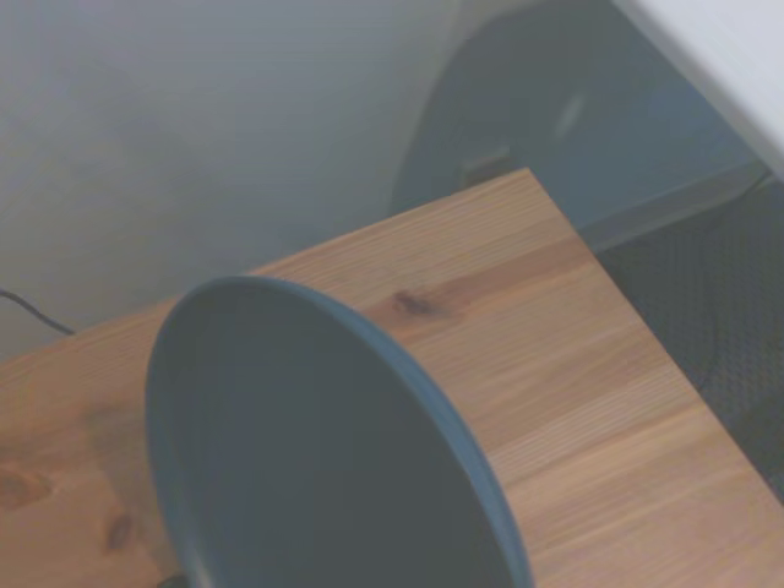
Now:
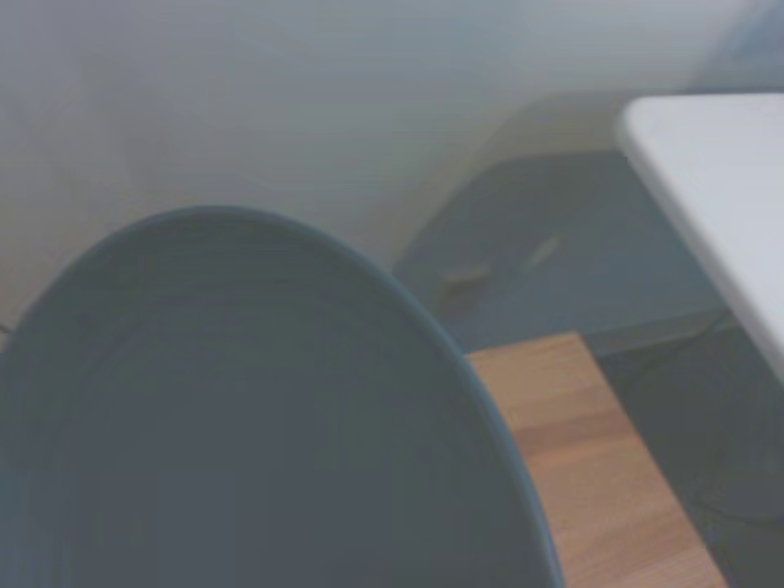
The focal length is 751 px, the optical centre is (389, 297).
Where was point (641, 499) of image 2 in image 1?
[602, 325]
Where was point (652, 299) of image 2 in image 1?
[710, 148]
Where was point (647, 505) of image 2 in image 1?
[609, 330]
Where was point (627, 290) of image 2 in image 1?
[677, 143]
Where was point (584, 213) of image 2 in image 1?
[594, 64]
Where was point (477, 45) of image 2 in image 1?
out of view
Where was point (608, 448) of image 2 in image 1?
[561, 280]
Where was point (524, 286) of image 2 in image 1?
[553, 159]
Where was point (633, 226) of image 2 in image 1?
[658, 66]
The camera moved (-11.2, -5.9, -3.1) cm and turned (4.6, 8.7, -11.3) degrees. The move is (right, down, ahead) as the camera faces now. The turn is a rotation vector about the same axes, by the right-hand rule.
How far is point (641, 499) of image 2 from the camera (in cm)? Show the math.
Match in image 1: (602, 325)
Lens distortion: small
With the camera's turn undone = (602, 325) rotated by (-4.6, -8.7, 11.3) degrees = (470, 413)
Parallax in x = 470 - 641 = -171 px
Pixels from centre = 470 - 389 = 81 px
Depth = (focal length * move right - pixels from centre * move ahead) / parallax = (751 * (-11.2) - 81 * (-3.1)) / (-171) = (-8411.2 - (-251.1)) / (-171) = -8160.1 / (-171) = 47.7 cm
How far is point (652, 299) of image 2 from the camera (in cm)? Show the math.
Match in image 1: (710, 148)
Lens distortion: small
With the camera's turn undone = (710, 148) rotated by (-4.6, -8.7, 11.3) degrees = (596, 266)
Parallax in x = 596 - 652 = -56 px
Pixels from centre = 596 - 389 = 207 px
Depth = (focal length * move right - pixels from centre * move ahead) / parallax = (751 * (-11.2) - 207 * (-3.1)) / (-56) = (-8411.2 - (-641.7)) / (-56) = -7769.5 / (-56) = 138.7 cm
